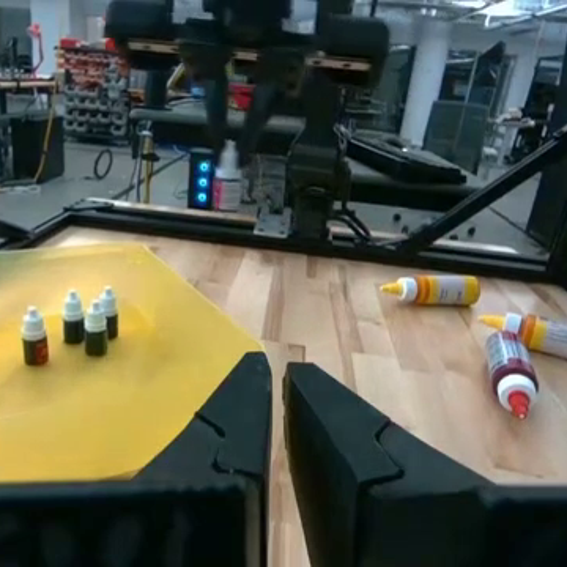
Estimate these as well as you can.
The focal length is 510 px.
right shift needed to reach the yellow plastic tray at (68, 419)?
no
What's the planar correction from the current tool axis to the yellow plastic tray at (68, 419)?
left 0.111m / down 0.122m
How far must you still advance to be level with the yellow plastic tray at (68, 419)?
0.162m
